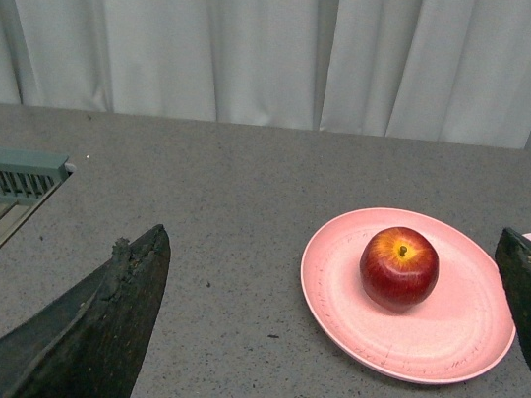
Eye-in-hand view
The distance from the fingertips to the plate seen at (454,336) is 14.2 in.
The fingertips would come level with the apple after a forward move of 8.2 in.
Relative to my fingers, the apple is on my right.
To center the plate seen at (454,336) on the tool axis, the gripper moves 6.0 in right and 10.9 in down.
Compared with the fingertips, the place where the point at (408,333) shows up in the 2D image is lower.
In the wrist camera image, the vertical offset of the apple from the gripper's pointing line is 8.0 in down.
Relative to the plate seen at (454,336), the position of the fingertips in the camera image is higher.
